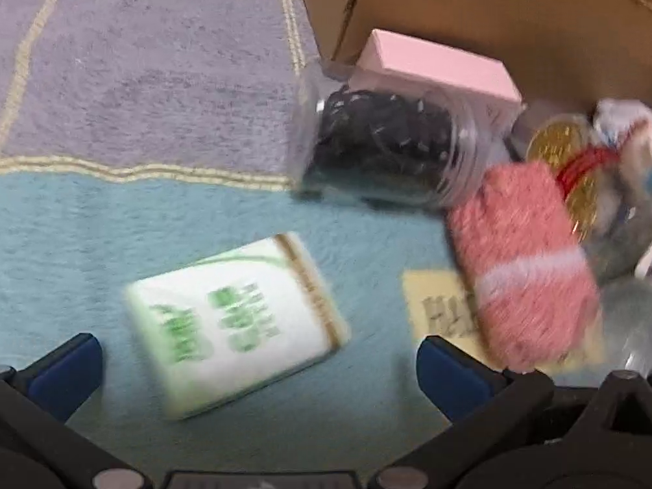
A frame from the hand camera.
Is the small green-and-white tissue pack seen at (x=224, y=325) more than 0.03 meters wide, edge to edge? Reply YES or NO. YES
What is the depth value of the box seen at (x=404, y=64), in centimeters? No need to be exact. 20 centimeters
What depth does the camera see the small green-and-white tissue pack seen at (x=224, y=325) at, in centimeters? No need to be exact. 15 centimeters
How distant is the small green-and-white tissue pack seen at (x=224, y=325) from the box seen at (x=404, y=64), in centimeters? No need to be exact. 14 centimeters
